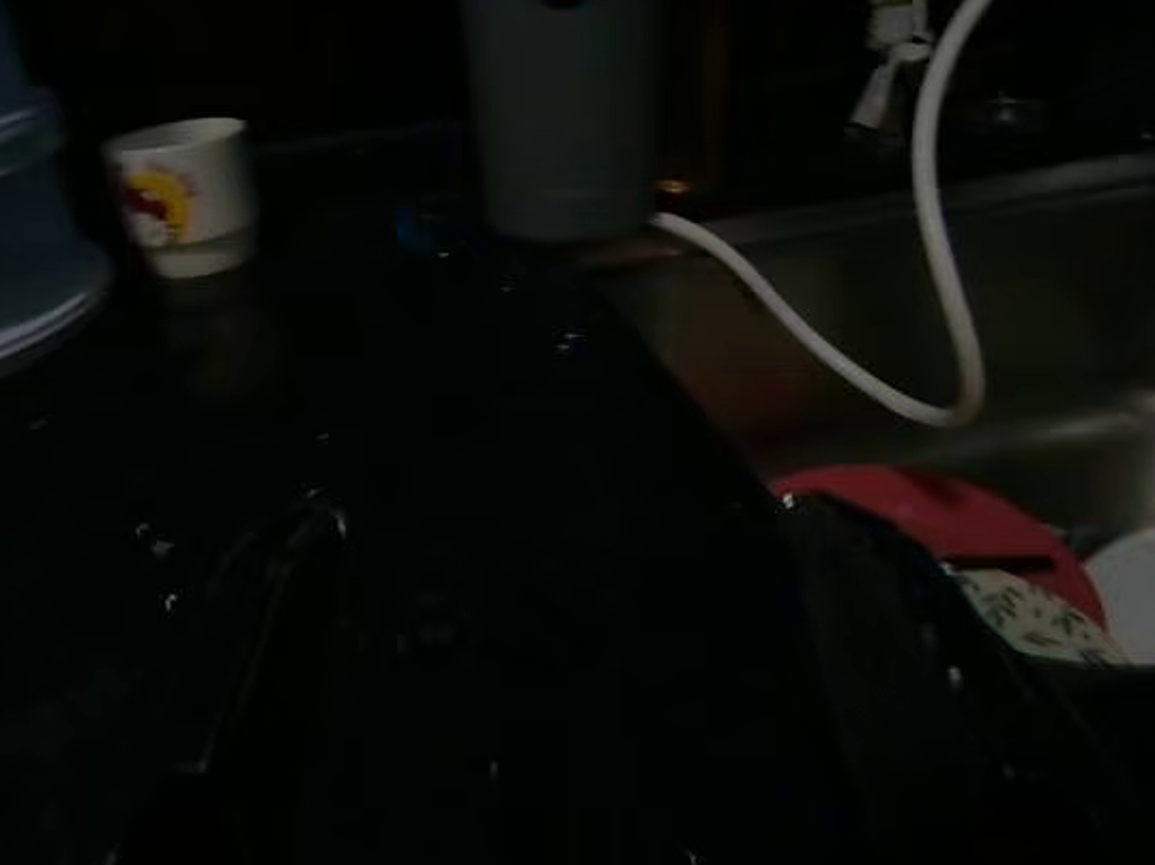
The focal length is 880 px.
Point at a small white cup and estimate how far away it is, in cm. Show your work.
Location: (183, 172)
Opposite edges: (125, 212), (253, 186)
Span in pixels = sqrt((253 - 125)^2 + (212 - 186)^2) = 131 px
Actual span: about 7.5 cm
Depth = focal length * actual span / span in pixels = 880 * 7.5 / 131 = 50.4 cm
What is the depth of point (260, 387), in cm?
40.0
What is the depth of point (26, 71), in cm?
52.6
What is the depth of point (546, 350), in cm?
40.6
